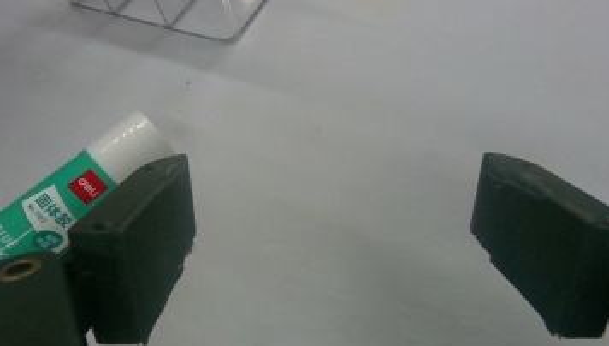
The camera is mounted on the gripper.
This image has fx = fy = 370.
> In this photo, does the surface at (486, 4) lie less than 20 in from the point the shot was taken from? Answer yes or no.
yes
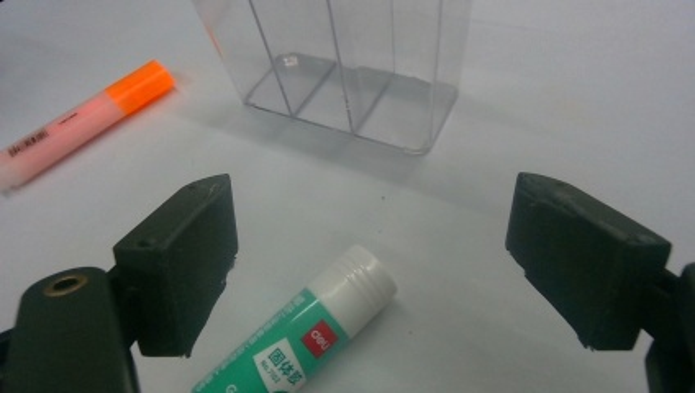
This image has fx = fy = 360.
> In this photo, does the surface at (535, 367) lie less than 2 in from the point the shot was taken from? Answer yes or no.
no
